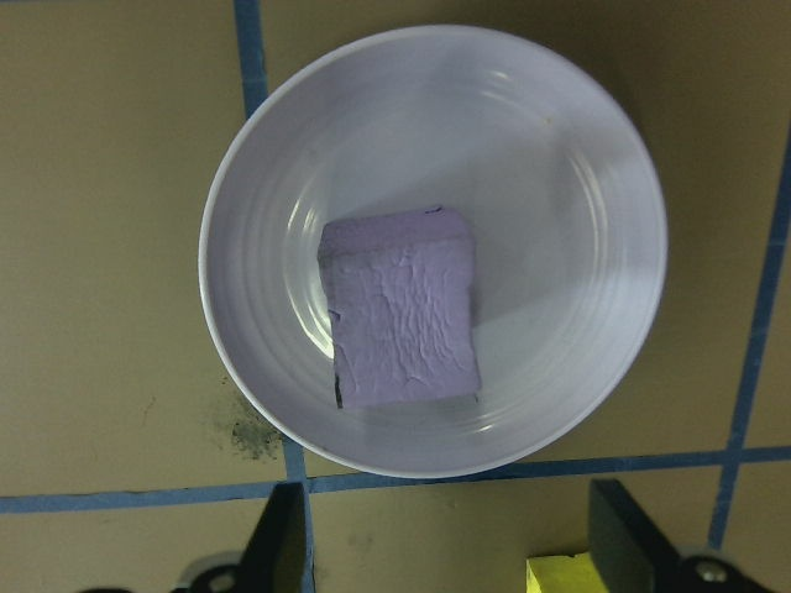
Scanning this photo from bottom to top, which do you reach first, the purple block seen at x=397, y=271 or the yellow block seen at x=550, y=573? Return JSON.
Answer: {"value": "the yellow block"}
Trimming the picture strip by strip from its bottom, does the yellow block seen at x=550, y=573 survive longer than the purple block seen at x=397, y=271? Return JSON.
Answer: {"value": "no"}
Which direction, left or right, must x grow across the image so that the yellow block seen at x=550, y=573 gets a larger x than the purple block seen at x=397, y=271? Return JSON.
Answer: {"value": "right"}
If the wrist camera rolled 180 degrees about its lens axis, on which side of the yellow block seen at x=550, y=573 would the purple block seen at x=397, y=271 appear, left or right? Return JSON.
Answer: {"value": "right"}
